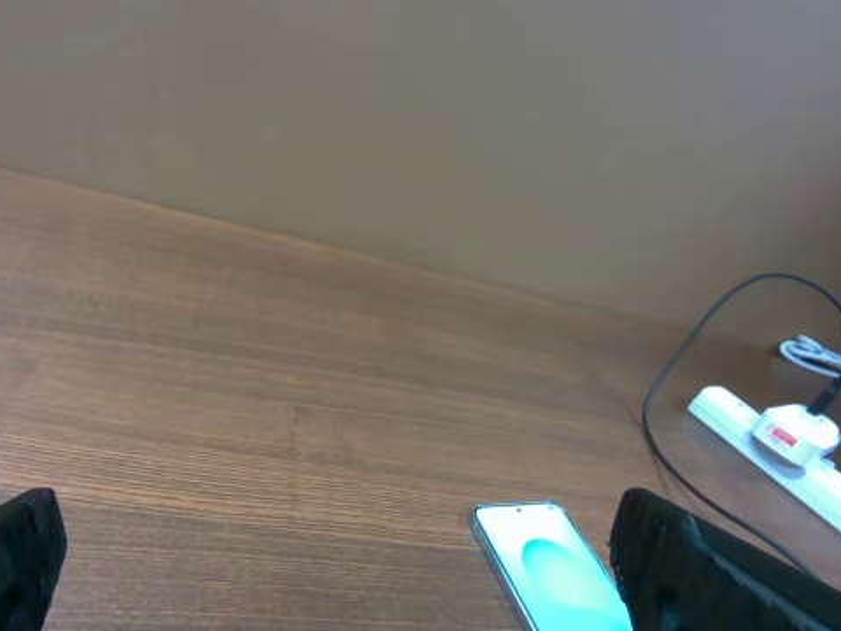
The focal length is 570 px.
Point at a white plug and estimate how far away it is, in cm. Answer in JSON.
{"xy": [801, 435], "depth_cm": 47.1}
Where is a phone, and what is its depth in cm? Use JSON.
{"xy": [556, 579], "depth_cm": 31.5}
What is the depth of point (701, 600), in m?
0.073
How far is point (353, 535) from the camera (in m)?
0.308
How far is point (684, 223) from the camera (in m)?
0.684
